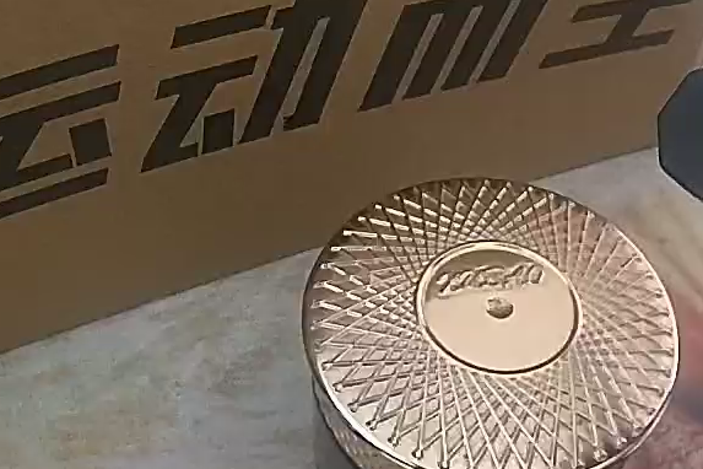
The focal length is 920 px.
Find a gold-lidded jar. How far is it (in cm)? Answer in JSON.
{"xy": [488, 338], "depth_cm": 13.0}
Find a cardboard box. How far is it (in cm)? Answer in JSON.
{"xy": [99, 33], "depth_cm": 12.4}
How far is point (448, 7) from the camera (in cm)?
15.2
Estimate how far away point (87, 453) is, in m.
0.162
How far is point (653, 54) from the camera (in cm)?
19.1
